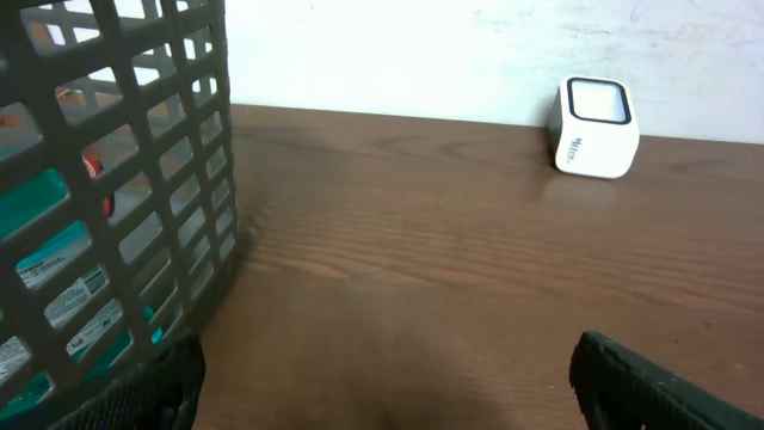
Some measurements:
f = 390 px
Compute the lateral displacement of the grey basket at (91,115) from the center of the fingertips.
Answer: Left: 11 centimetres.
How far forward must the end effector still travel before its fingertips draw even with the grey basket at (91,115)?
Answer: Approximately 7 centimetres.
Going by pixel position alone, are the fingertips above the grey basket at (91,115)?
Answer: No.
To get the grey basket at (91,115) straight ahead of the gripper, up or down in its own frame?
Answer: Up.
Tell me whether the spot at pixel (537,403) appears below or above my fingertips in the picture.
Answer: Below.
